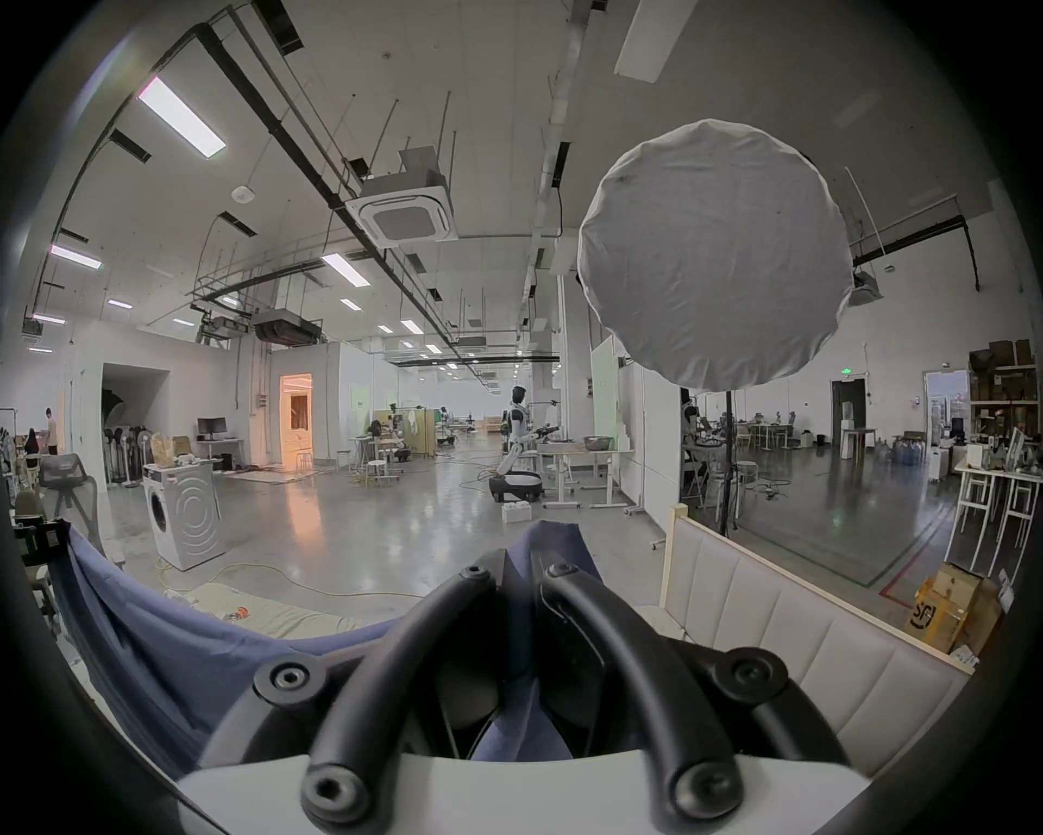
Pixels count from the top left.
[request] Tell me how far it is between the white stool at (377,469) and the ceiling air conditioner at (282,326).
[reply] ~3932 mm.
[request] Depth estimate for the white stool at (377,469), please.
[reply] ~5151 mm.
